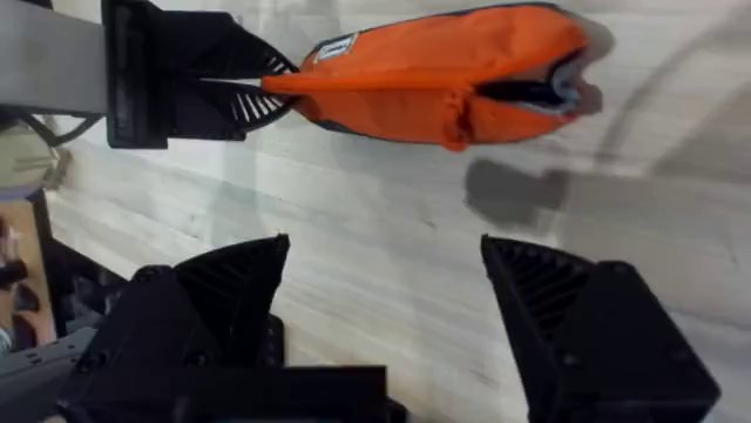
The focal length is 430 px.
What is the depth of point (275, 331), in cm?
50.6
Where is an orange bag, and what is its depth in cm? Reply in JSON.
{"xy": [454, 80], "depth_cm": 23.2}
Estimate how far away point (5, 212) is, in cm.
133.6
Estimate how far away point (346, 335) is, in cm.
45.4
